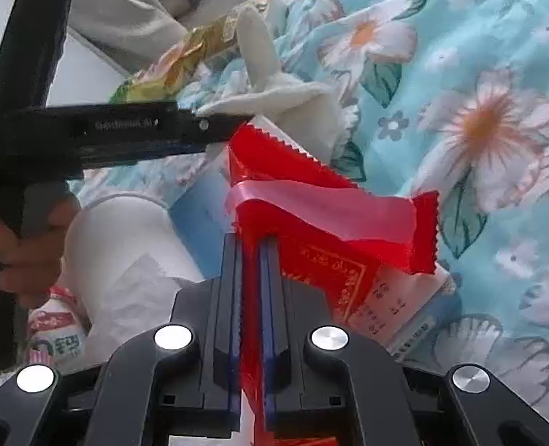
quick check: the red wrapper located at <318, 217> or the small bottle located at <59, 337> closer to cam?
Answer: Of the red wrapper located at <318, 217> and the small bottle located at <59, 337>, nearest the camera position is the red wrapper.
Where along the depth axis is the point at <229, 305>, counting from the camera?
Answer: Looking through the camera, the point at <229, 305> is about 9.4 centimetres away.
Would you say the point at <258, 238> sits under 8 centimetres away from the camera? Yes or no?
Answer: no
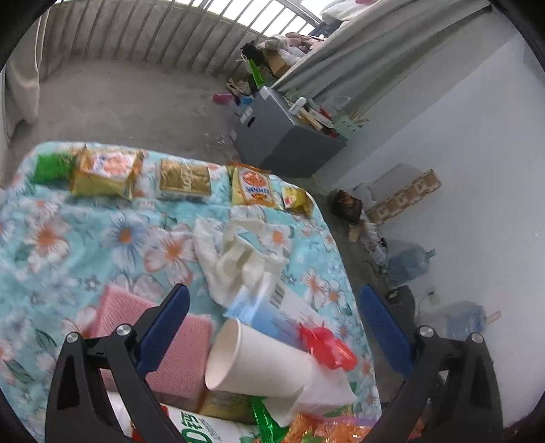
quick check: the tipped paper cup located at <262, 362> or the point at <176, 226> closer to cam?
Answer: Of the tipped paper cup located at <262, 362> and the point at <176, 226>, nearest the camera position is the tipped paper cup located at <262, 362>.
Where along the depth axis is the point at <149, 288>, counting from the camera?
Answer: Looking through the camera, the point at <149, 288> is about 18.0 centimetres away.
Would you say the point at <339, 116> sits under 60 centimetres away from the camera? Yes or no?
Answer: no
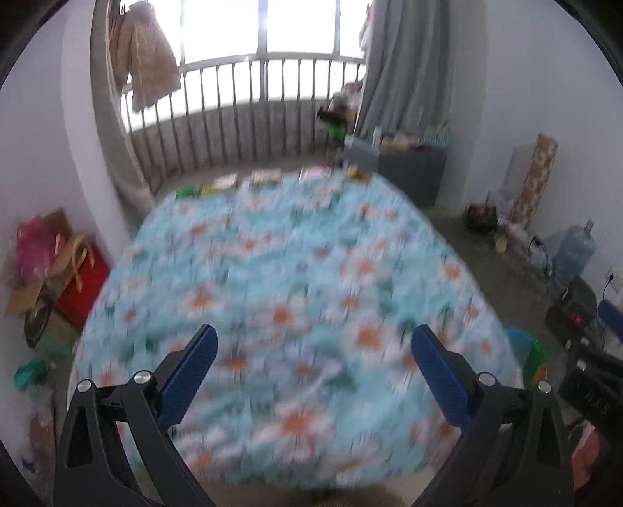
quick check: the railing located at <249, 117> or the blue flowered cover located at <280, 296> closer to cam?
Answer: Of the railing located at <249, 117> and the blue flowered cover located at <280, 296>, nearest the camera position is the blue flowered cover.
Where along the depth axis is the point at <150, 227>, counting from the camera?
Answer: Looking through the camera, the point at <150, 227> is about 40.9 centimetres away.
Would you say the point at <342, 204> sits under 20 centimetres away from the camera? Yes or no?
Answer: no
